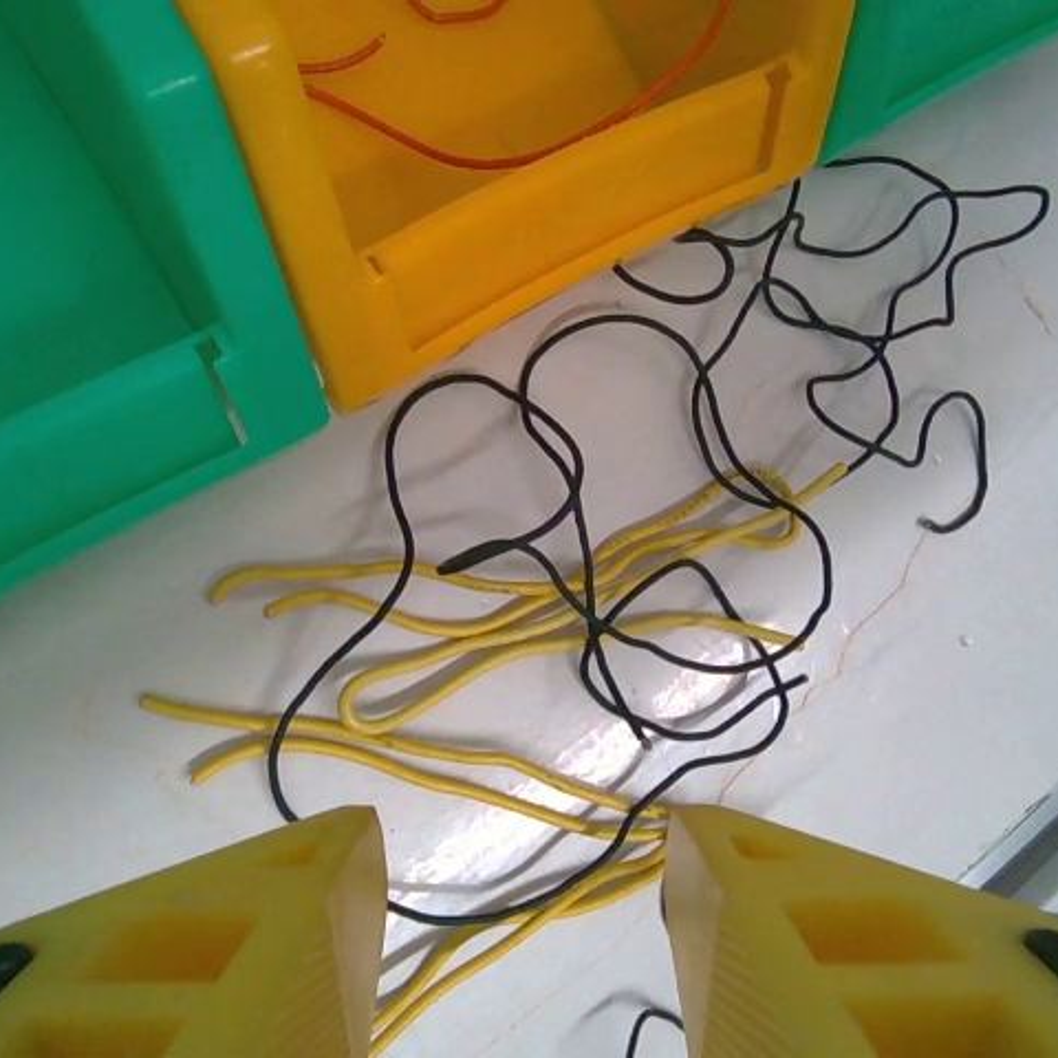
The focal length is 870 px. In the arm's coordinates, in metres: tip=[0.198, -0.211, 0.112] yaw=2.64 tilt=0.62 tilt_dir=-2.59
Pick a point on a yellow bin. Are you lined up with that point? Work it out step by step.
Yellow bin: at (400, 122)
Where the gripper would land if lowered straight down: (374, 732)
Error right in the image ~ 0.004 m
Error up in the image ~ 0.131 m
Image right, in the arm's axes = (cos(yaw), sin(yaw)) = (cos(2.64), sin(2.64)) = (-0.877, 0.481)
Image up, in the arm's axes = (-sin(yaw), cos(yaw)) = (-0.481, -0.877)
Move = error right * image right + error up * image up = 0.004 * (-0.877, 0.481) + 0.131 * (-0.481, -0.877) = (-0.067, -0.113) m
Goal = tip + move = (0.198, -0.211) + (-0.067, -0.113) = (0.131, -0.324) m
Distance to move = sqrt((-0.067)**2 + (-0.113)**2) = 0.131 m
Lined up (within 0.02 m)? 0.131 >= 0.02, so no
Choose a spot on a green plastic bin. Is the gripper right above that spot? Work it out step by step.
Green plastic bin: at (56, 340)
Where the gripper would land if lowered straight down: (374, 732)
Error right in the image ~ -0.063 m
Error up in the image ~ 0.077 m
Image right, in the arm's axes = (cos(yaw), sin(yaw)) = (cos(2.64), sin(2.64)) = (-0.877, 0.481)
Image up, in the arm's axes = (-sin(yaw), cos(yaw)) = (-0.481, -0.877)
Move = error right * image right + error up * image up = -0.063 * (-0.877, 0.481) + 0.077 * (-0.481, -0.877) = (0.018, -0.098) m
Goal = tip + move = (0.198, -0.211) + (0.018, -0.098) = (0.216, -0.309) m
Distance to move = sqrt(0.018**2 + (-0.098)**2) = 0.100 m
Lined up (within 0.02 m)? 0.100 >= 0.02, so no
